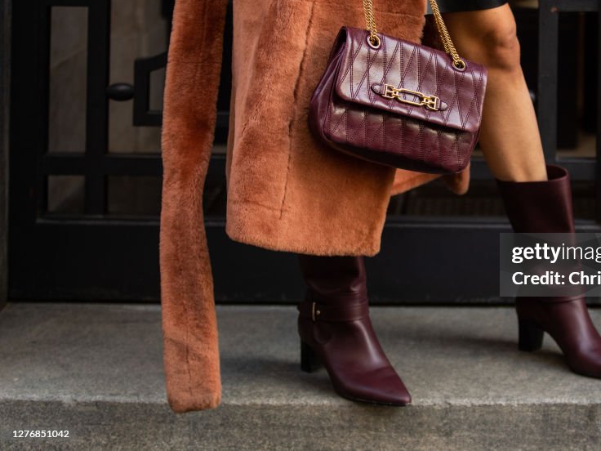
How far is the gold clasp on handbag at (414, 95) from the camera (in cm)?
480.7
